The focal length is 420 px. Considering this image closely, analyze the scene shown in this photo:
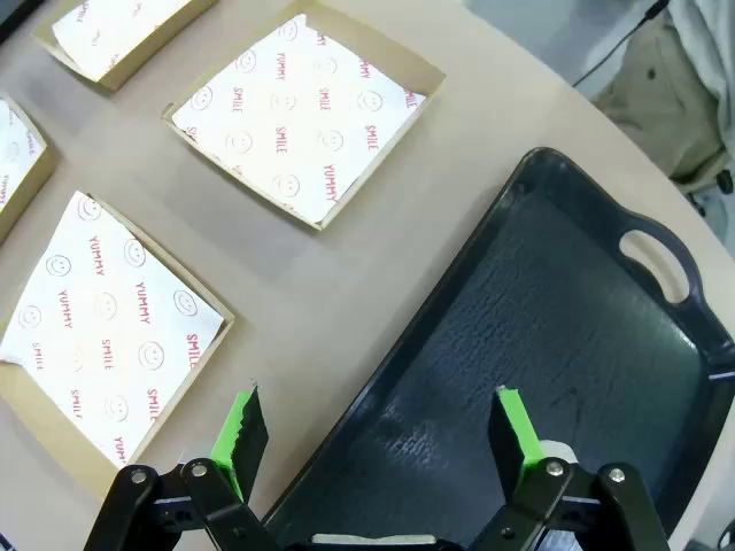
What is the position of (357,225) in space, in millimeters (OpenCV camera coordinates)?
(-7, -38, 262)

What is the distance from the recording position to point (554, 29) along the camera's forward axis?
102.2 cm

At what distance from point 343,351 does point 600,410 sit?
18.8 cm

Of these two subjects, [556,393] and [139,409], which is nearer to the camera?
[139,409]

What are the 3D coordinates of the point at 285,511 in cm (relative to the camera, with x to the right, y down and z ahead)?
(-4.8, 13.1, 21.6)

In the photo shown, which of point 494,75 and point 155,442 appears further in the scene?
point 494,75

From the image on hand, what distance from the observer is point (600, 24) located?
1036mm

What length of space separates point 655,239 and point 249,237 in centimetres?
31.3

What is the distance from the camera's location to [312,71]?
0.277 meters

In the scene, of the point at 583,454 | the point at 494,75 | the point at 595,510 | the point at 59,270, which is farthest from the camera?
the point at 494,75

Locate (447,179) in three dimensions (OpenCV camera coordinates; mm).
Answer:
(54, -73, 276)

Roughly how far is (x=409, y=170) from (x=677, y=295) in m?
0.245

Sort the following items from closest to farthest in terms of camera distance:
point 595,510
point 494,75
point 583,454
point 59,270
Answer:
point 595,510, point 59,270, point 583,454, point 494,75

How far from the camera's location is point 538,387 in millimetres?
255

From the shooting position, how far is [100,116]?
9.94 inches

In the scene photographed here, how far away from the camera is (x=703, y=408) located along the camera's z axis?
0.270 metres

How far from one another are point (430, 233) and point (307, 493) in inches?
7.08

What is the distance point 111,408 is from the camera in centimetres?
22.4

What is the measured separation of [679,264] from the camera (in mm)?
286

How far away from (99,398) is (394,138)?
262 mm

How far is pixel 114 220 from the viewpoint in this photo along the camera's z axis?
0.220m

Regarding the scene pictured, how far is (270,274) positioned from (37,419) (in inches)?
7.84

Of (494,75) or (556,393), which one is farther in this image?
(494,75)
